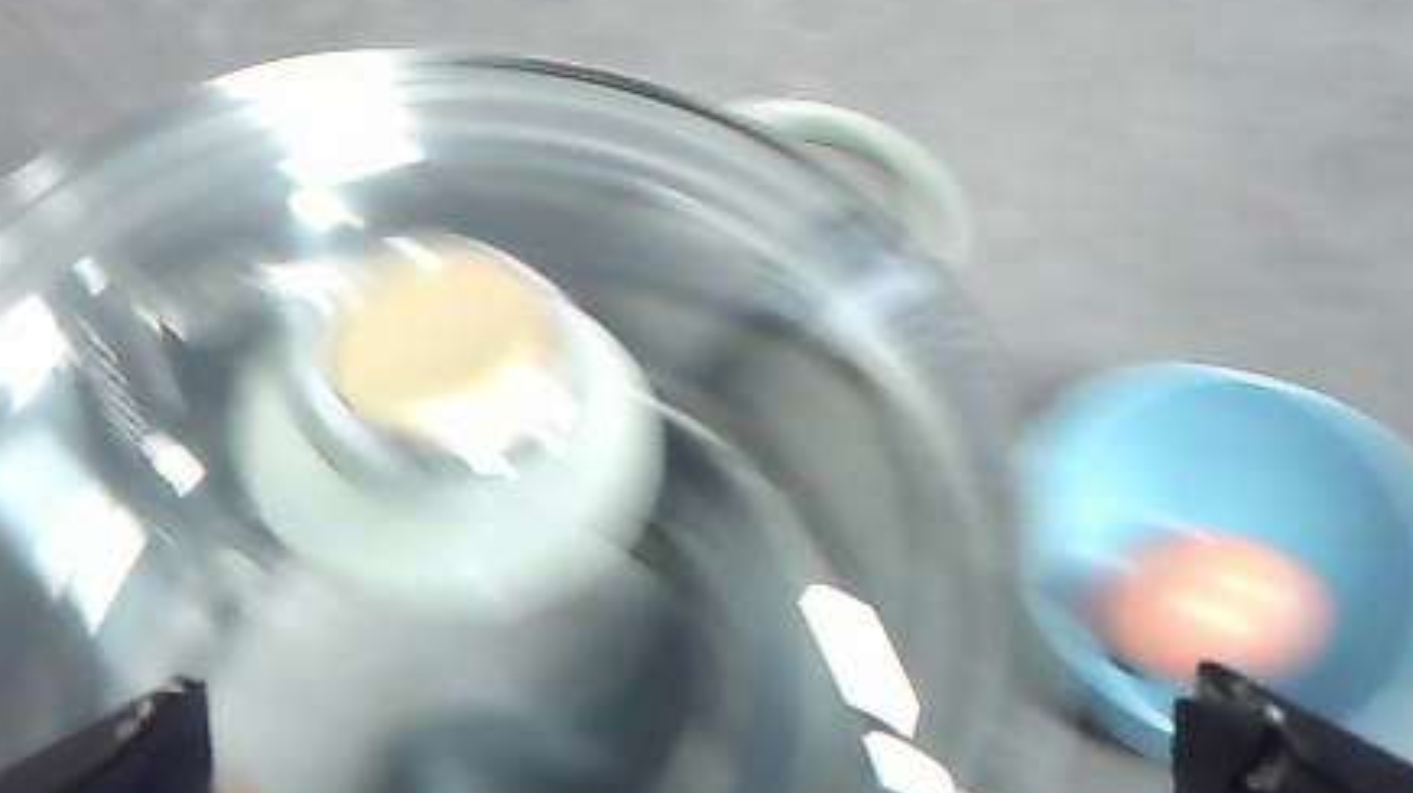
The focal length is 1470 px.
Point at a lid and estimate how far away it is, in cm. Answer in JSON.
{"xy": [475, 411], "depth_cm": 23.9}
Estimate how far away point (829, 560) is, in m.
0.38
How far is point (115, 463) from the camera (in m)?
0.33
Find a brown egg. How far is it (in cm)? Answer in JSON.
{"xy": [1229, 599], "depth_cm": 40.0}
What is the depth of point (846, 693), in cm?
34.2
